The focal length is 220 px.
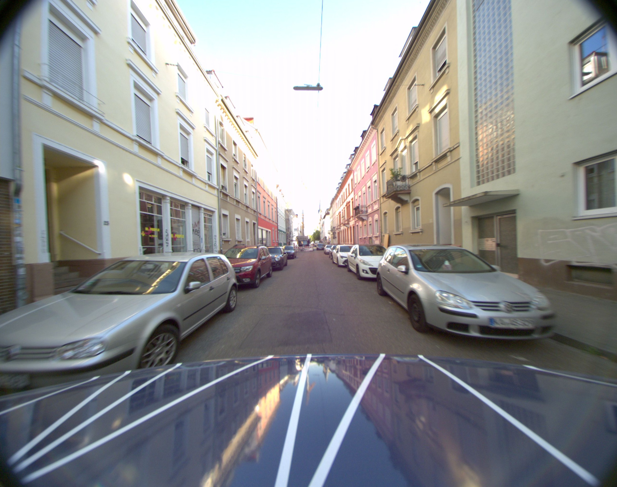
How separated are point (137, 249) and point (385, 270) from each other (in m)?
8.08

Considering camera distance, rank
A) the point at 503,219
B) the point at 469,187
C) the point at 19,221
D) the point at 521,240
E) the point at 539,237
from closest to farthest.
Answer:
the point at 19,221, the point at 539,237, the point at 521,240, the point at 503,219, the point at 469,187

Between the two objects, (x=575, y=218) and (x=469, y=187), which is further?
(x=469, y=187)

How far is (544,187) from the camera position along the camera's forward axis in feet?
18.0

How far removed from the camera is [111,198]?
6.52 m

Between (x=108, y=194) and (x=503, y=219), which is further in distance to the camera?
(x=503, y=219)

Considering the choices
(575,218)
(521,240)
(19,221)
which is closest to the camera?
(19,221)

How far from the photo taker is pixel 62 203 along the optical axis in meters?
6.10

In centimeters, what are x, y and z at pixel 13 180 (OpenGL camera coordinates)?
(-566, 124, -414)

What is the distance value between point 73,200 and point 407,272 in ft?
29.3

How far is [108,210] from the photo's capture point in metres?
6.40

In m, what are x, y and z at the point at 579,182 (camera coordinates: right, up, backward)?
(6.03, 1.42, -4.83)

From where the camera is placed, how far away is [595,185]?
4.85m

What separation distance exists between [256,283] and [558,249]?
8.52 meters

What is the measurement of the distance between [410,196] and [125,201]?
528 inches

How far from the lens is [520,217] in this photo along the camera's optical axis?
6140 mm

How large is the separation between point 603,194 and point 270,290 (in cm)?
904

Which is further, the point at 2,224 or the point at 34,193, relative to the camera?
the point at 34,193

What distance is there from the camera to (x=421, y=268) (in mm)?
5826

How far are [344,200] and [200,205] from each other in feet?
102

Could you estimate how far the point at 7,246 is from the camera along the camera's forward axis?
424cm

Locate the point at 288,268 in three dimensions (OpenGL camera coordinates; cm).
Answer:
(-148, -158, -1490)

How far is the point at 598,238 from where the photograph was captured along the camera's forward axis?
4495 mm
